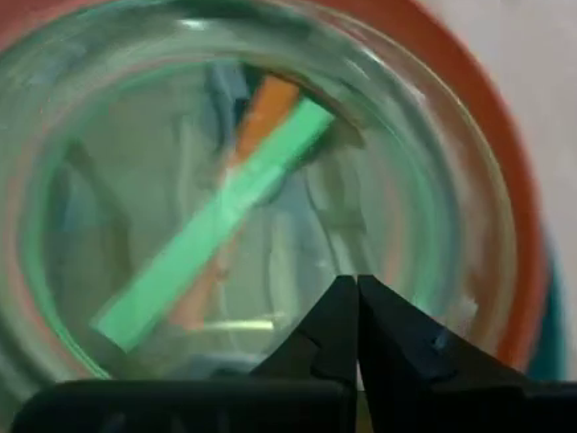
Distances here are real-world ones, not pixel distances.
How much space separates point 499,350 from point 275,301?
6.9 centimetres

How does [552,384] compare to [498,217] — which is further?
[498,217]

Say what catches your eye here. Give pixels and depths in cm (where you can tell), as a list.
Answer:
- clear greenish plate (204, 188)
- bright green strip (217, 223): 14.3 cm

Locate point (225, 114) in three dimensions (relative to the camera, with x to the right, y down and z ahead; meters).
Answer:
(-0.022, -0.036, 0.156)

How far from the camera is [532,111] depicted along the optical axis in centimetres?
23.0

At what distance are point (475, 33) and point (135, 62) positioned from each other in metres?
0.198

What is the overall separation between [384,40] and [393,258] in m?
0.077

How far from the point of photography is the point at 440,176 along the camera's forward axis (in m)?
0.148

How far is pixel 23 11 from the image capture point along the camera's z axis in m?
0.138

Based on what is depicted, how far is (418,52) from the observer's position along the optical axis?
0.151 meters

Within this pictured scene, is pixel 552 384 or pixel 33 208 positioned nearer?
pixel 552 384

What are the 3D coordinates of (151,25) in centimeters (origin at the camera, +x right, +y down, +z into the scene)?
(-4.7, -6.5, 15.2)

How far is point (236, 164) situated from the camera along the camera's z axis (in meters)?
0.151

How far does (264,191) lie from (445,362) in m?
0.097

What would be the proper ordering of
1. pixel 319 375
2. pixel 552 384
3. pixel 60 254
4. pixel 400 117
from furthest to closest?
pixel 400 117 → pixel 60 254 → pixel 319 375 → pixel 552 384

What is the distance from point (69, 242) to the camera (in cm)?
13.4

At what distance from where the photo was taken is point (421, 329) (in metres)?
0.075

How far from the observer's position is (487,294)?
0.133 m
